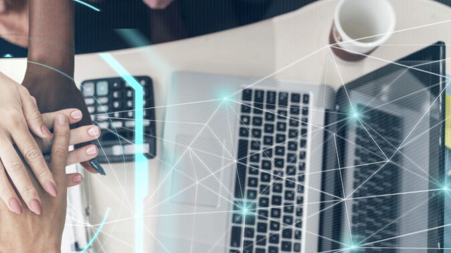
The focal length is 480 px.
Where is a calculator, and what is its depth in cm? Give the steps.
Position in the image: (120, 117)
Edges: (108, 78), (133, 161)
Apparent size = √((133 − 108)² + (161 − 78)²) = 87 px
Real size ≈ 12.5 cm
Distance from the camera = focal length × real size / apparent size = 480 × 12.5 / 87 = 69.0 cm
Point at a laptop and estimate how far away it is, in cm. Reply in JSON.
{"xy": [312, 203], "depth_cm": 69.8}
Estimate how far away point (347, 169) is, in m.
0.690
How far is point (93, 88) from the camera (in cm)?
67.5
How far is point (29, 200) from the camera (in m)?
0.582
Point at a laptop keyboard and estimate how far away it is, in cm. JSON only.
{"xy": [267, 205], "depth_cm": 70.1}
